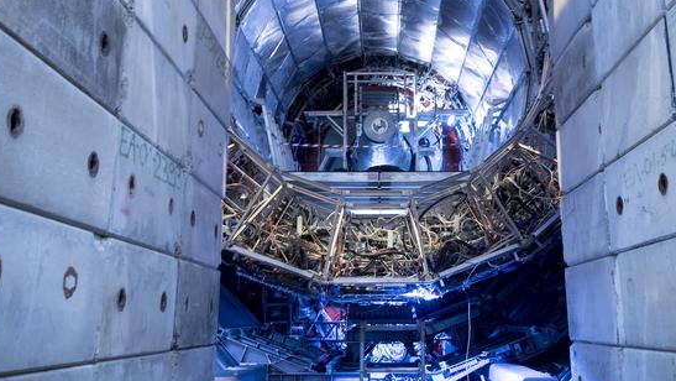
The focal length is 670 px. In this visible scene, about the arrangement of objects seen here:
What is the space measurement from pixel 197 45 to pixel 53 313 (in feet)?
7.97

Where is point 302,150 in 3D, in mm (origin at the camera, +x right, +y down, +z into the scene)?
(-940, -1058, 17759)

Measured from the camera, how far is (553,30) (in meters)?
5.33

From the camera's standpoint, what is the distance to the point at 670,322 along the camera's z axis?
3.13 meters

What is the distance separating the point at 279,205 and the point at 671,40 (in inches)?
286

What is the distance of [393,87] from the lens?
16.2m

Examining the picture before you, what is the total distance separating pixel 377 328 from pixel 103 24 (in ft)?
26.6

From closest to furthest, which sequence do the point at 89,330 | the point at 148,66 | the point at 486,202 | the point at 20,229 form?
the point at 20,229 → the point at 89,330 → the point at 148,66 → the point at 486,202

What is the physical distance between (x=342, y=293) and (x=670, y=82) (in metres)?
7.87

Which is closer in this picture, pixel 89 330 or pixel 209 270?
pixel 89 330

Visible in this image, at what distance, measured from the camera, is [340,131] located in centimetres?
1540

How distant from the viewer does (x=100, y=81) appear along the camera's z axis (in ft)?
9.77

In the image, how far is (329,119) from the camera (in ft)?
51.0

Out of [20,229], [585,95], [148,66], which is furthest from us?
[585,95]

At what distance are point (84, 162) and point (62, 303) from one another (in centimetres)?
58

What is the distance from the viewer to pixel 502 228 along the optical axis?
9.50 meters

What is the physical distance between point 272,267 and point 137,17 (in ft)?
21.3

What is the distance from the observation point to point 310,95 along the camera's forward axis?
55.3 feet

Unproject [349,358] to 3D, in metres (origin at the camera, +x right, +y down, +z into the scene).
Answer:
(0.22, 3.32, 13.42)

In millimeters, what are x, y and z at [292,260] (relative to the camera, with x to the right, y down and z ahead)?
(-662, 1013, 9834)

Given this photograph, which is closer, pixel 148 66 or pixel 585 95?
pixel 148 66

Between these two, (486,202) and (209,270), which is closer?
(209,270)

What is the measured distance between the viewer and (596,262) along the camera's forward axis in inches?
168
